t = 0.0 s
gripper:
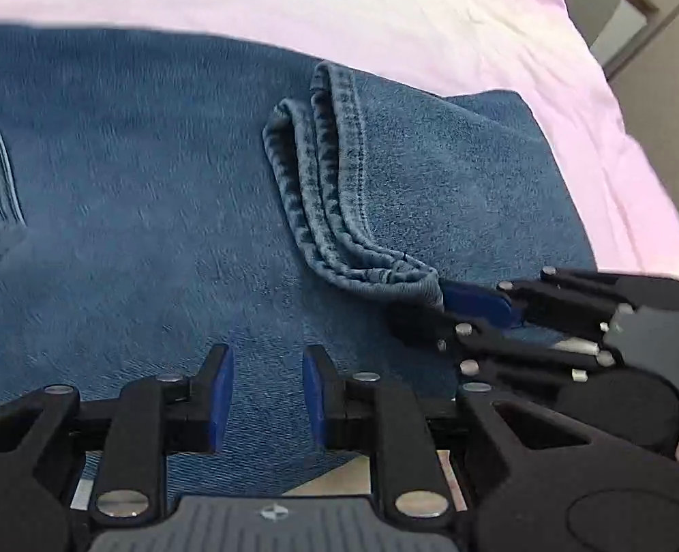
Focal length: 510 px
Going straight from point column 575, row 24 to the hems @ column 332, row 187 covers 123.6 centimetres.
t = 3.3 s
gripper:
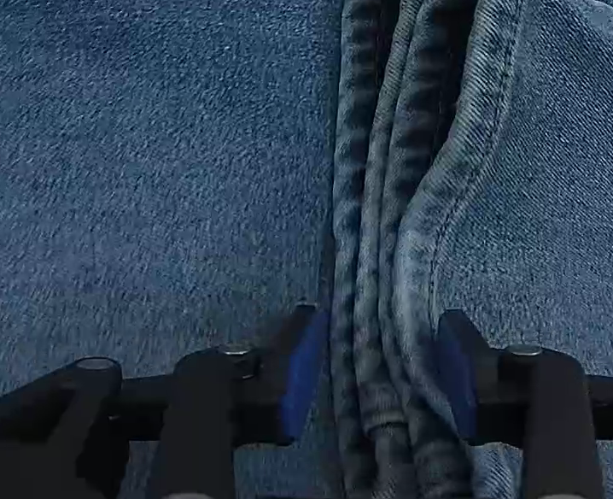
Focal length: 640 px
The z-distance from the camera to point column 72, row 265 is 13.9 centimetres.
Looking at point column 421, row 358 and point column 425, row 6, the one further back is point column 425, row 6.
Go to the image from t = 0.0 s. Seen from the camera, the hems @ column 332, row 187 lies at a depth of 26.3 centimetres.
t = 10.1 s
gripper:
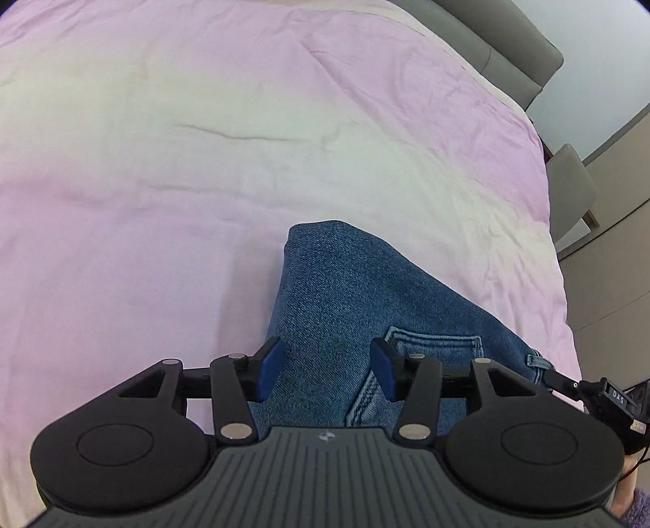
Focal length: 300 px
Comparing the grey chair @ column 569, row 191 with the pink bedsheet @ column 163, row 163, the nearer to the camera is the pink bedsheet.
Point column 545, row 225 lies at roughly 65.3 centimetres from the camera.
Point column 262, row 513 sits 3.8 centimetres from the camera.
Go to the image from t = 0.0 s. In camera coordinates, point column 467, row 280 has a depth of 28.7 centimetres.
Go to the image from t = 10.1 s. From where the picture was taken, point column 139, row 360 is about 15.3 centimetres away.
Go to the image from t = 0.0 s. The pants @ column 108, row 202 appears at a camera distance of 19.9 centimetres.
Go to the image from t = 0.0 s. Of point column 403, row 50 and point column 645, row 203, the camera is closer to point column 403, row 50.
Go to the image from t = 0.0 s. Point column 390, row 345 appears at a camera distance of 24.6 centimetres.
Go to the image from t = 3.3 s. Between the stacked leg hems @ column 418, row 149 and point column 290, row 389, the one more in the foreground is point column 290, row 389.
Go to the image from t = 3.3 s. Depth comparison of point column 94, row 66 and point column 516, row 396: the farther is point column 94, row 66.
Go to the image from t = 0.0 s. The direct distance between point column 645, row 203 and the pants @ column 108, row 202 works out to 60.7 centimetres.
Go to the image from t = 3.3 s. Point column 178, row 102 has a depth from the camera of 16.0 centimetres.
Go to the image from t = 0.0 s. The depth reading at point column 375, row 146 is 29.2 centimetres.
